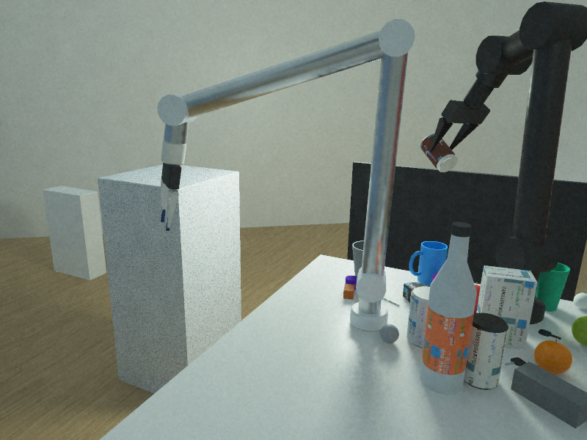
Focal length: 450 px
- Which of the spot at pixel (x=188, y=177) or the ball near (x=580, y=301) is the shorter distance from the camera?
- Closer: the ball near (x=580, y=301)
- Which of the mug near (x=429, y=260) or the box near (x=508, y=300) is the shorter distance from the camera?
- Closer: the box
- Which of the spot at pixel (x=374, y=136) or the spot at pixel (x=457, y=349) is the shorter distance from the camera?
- Closer: the spot at pixel (x=457, y=349)
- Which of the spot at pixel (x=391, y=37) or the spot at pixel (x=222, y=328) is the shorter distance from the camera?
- Closer: the spot at pixel (x=391, y=37)
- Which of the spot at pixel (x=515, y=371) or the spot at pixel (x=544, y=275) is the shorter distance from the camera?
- Closer: the spot at pixel (x=515, y=371)
